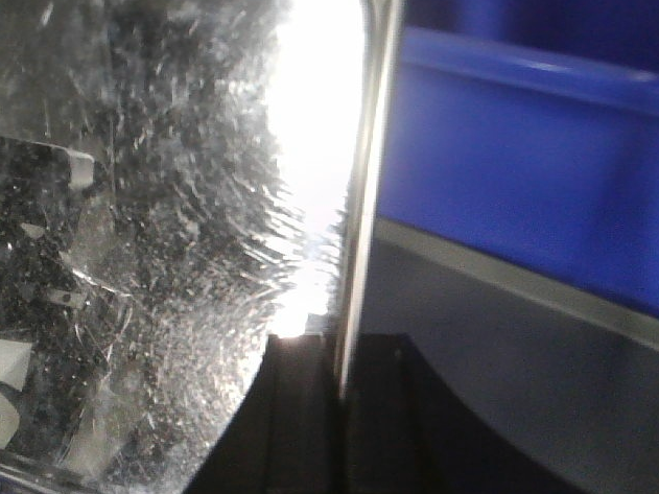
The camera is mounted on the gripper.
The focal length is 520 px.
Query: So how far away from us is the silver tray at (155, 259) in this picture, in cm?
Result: The distance between the lens and the silver tray at (155, 259) is 14.2 centimeters.
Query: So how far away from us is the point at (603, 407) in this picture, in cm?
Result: The distance between the lens and the point at (603, 407) is 32.6 centimeters.
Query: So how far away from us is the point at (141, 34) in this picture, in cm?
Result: The distance between the lens and the point at (141, 34) is 12.5 centimeters.
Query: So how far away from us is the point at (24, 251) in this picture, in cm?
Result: The distance between the lens and the point at (24, 251) is 15.6 centimeters.
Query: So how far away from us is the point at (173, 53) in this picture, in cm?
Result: The distance between the lens and the point at (173, 53) is 12.6 centimeters.
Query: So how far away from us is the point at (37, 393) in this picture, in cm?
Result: The distance between the lens and the point at (37, 393) is 16.1 centimeters.
